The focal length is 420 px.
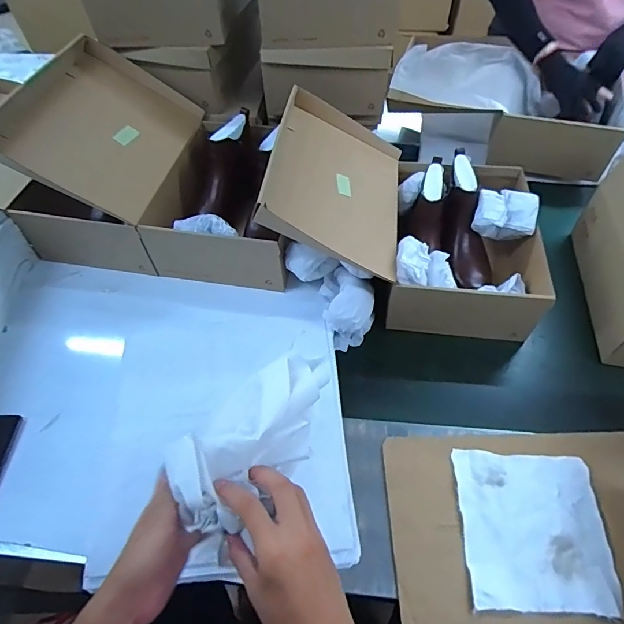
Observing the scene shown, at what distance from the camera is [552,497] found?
1.882 feet

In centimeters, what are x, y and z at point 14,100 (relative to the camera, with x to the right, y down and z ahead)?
(-44.5, -31.6, 63.2)

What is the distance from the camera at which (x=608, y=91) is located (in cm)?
94.1

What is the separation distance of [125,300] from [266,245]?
292 millimetres

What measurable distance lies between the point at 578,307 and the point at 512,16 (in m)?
0.72

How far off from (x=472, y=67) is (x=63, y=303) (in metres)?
1.02

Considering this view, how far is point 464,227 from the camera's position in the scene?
2.625 ft

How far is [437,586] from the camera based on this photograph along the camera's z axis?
52.3cm

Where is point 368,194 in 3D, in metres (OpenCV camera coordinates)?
(0.104, -0.214, 0.769)

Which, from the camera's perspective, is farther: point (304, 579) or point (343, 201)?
point (343, 201)

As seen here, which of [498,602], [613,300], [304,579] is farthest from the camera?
[613,300]

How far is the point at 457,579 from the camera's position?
52.3cm

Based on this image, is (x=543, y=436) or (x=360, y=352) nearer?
(x=543, y=436)

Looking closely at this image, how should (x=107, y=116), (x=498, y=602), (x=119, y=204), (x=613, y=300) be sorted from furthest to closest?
(x=119, y=204) → (x=107, y=116) → (x=613, y=300) → (x=498, y=602)

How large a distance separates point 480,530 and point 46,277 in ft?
2.71

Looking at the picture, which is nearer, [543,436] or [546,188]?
[543,436]

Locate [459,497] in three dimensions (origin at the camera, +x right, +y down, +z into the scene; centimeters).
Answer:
(20.2, 25.5, 57.9)

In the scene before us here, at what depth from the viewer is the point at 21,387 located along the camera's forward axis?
0.64 metres

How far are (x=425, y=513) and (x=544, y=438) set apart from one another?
0.21 meters

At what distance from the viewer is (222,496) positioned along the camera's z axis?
1.362 ft

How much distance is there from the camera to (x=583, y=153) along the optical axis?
0.93m

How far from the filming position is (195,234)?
2.359ft

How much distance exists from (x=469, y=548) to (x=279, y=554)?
0.986 feet
